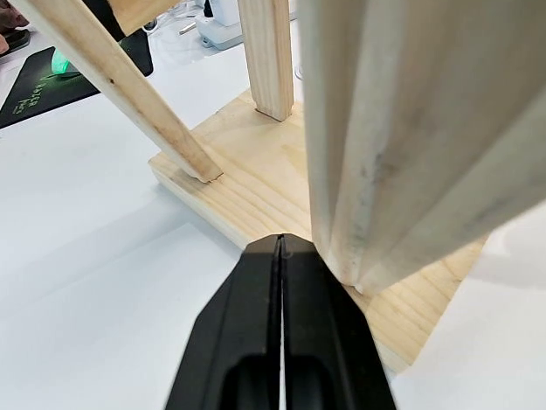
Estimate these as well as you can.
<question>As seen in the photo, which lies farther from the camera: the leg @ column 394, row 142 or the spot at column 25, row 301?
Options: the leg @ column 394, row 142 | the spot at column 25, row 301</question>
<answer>the spot at column 25, row 301</answer>
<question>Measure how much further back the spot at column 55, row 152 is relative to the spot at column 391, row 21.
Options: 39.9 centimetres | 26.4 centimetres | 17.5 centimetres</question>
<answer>26.4 centimetres</answer>
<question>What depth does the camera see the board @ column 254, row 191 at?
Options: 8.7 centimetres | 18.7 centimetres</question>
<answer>18.7 centimetres</answer>
